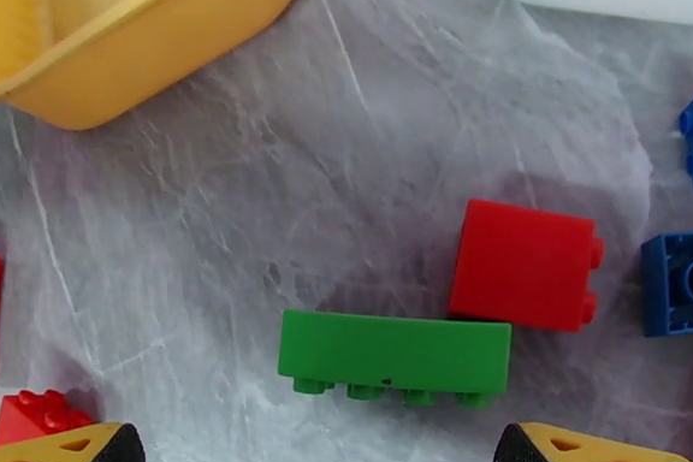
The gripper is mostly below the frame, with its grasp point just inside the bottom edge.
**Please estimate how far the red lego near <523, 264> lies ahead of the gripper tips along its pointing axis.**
About 4.9cm, forward only.

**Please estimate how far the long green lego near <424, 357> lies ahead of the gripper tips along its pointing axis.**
About 3.8cm, forward only.

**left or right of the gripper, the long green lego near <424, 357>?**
I'm going with right.

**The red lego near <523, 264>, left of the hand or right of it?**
Going by the photo, right.

